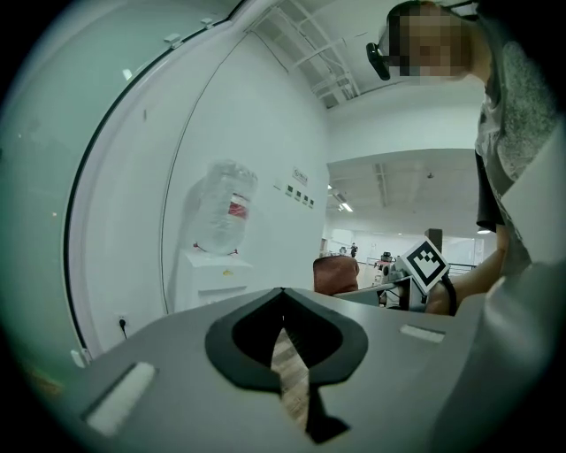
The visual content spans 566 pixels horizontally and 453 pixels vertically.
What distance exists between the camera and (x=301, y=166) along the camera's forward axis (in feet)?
4.170

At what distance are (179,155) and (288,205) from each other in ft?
2.909

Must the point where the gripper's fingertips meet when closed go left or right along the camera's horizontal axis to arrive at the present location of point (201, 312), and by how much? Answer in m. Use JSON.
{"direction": "left", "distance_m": 0.056}

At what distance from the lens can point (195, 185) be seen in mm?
629

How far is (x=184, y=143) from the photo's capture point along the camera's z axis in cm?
55.0

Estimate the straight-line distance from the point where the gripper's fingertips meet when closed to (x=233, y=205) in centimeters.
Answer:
51.3

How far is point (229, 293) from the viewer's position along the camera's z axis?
1.732ft

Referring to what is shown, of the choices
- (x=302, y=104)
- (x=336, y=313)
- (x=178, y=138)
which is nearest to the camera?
(x=336, y=313)

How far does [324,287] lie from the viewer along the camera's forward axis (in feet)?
0.712

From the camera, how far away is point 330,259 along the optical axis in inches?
9.17

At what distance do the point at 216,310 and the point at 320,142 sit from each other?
1.928 meters

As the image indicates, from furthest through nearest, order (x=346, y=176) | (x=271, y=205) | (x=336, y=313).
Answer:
1. (x=346, y=176)
2. (x=271, y=205)
3. (x=336, y=313)

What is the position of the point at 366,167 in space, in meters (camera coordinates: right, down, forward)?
(2.139, -1.444, 2.919)

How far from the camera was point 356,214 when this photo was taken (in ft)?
15.415

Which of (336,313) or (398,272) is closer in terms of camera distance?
(336,313)

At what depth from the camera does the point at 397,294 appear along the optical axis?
5.84 inches

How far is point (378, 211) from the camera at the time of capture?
15.188ft

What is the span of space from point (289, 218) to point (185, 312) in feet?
3.755

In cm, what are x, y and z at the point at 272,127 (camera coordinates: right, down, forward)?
(-7.9, -81.2, 97.8)

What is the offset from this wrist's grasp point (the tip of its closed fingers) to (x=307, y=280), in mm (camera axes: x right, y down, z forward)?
(288, 617, 1387)

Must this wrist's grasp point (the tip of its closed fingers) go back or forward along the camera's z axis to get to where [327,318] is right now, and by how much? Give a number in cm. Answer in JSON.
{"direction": "back", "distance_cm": 4.8}

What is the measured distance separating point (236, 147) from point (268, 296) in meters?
0.932

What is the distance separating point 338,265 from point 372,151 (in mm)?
1676

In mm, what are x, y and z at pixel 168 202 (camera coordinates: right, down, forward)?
(-561, -110, 538)

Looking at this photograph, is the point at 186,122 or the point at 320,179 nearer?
the point at 186,122

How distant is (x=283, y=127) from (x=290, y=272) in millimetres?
1363
